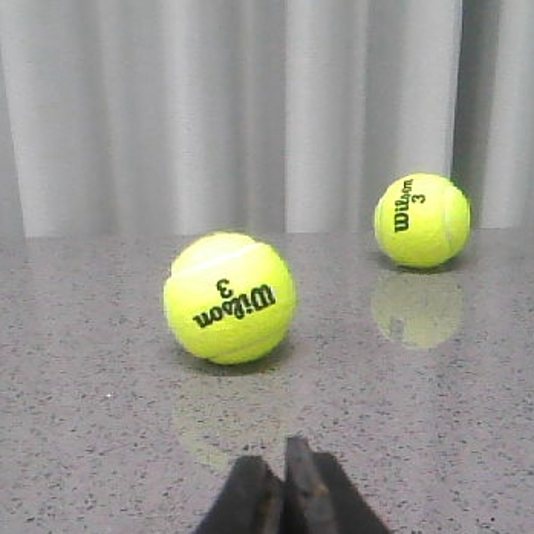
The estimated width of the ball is 0.067 meters.
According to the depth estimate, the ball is 0.365 meters from the camera.
